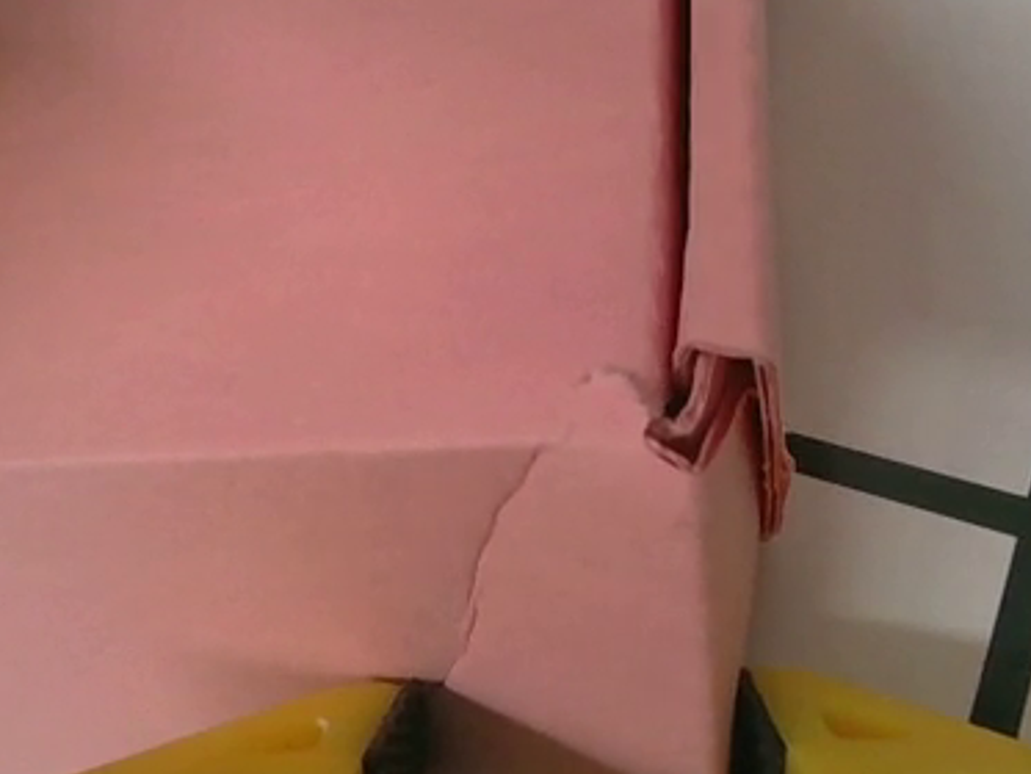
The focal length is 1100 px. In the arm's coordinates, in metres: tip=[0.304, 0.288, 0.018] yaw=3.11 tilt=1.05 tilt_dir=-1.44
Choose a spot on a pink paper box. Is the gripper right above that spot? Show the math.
Pink paper box: pixel (275, 125)
Spot straight below the gripper: (570, 732)
Error right in the picture ≈ -0.014 m
Error up in the picture ≈ 0.042 m
Picture right, in the arm's axes = (cos(yaw), sin(yaw)) = (cos(3.11), sin(3.11)) = (-1.000, 0.032)
Picture up, in the arm's axes = (-sin(yaw), cos(yaw)) = (-0.032, -1.000)
Move = error right × picture right + error up × picture up = -0.014 × (-1.000, 0.032) + 0.042 × (-0.032, -1.000) = (0.013, -0.042) m
New position = tip + move = (0.304, 0.288) + (0.013, -0.042) = (0.317, 0.246) m
Distance to move = √(0.013² + (-0.042)²) = 0.044 m
Lined up (within 0.02 m)? 0.044 ≥ 0.02, so no
